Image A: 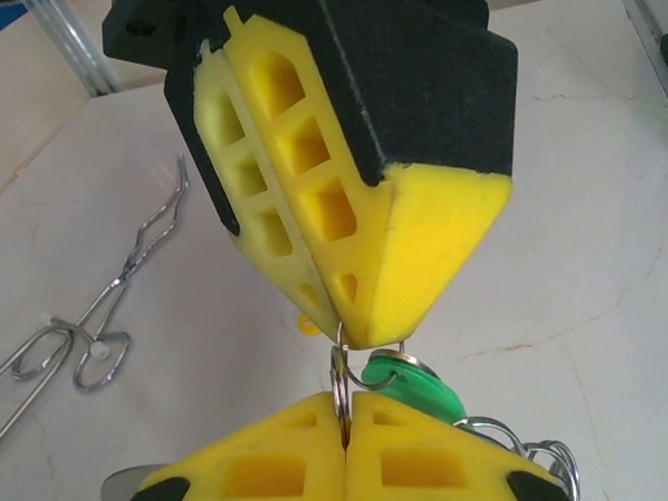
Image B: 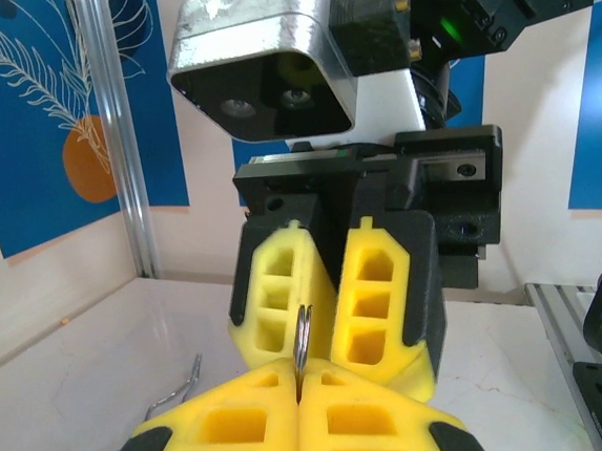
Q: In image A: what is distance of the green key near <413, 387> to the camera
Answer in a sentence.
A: The green key near <413, 387> sits about 10.2 centimeters away.
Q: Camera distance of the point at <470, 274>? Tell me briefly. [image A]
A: Close to 31.4 centimeters.
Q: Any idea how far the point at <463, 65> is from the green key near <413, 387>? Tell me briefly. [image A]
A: Straight line: 6.2 centimeters.
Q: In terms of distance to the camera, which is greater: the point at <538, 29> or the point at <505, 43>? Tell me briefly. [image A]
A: the point at <538, 29>
